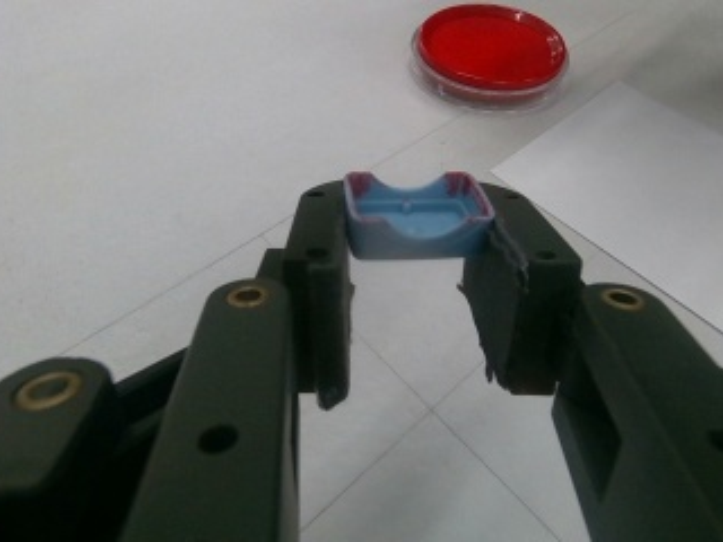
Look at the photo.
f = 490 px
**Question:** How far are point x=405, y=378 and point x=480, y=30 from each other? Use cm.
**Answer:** Roughly 19.8 cm in a straight line.

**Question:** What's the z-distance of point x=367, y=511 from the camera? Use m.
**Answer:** It's 0.134 m away.

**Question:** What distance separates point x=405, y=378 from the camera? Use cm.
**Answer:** Roughly 15.7 cm.

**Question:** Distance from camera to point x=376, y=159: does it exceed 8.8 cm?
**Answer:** Yes.

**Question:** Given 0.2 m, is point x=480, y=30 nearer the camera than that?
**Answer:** No.

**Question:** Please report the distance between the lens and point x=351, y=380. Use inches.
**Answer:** I'd say 6.2 in.

